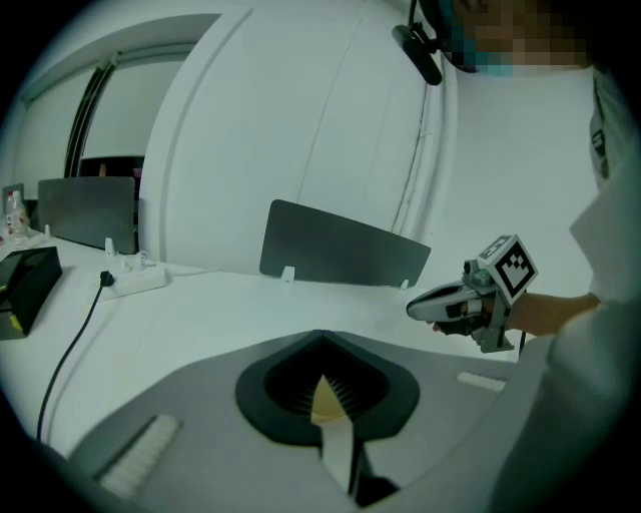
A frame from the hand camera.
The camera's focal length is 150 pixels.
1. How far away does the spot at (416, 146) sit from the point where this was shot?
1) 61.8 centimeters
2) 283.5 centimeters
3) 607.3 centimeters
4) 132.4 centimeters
1)
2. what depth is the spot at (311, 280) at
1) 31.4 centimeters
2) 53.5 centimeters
2)
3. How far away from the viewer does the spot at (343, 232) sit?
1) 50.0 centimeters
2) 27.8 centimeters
1)
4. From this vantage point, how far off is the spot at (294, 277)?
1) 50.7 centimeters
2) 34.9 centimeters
1)
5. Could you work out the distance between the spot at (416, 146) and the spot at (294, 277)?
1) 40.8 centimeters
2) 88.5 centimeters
2)
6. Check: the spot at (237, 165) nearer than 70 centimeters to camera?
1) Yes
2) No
1)
